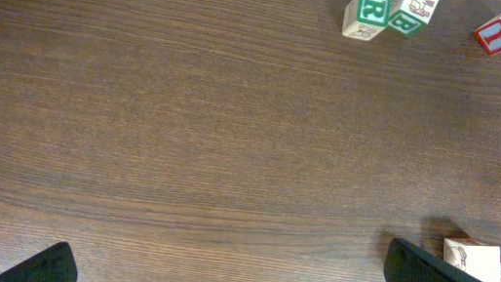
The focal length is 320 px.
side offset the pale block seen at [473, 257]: 20.9 cm to the right.
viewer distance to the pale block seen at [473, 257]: 27.1 cm.
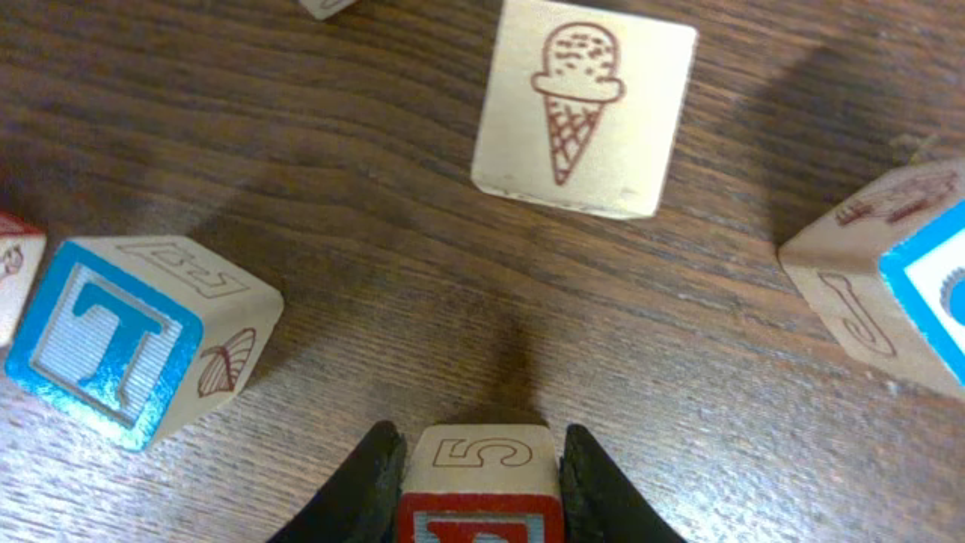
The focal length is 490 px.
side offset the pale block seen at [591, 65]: 1.8 cm to the right.
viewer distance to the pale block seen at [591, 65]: 7.6 cm.
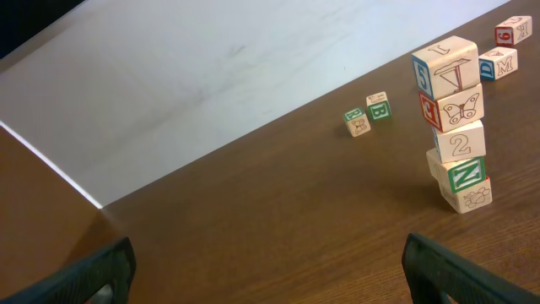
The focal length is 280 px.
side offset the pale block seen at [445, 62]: 11.8 cm to the right.
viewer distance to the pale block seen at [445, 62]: 18.2 cm.
